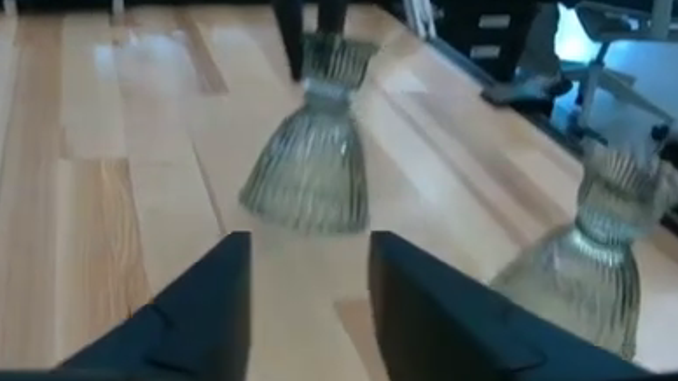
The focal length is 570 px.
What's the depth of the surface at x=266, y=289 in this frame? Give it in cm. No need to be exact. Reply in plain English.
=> Estimated at 29 cm.
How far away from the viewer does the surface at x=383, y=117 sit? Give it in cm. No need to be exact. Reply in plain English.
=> It's roughly 46 cm from the lens.
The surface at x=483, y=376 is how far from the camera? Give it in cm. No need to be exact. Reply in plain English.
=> 7 cm from the camera.
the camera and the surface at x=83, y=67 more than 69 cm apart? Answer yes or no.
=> no
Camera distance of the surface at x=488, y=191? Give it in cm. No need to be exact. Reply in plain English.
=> Looks like 40 cm.
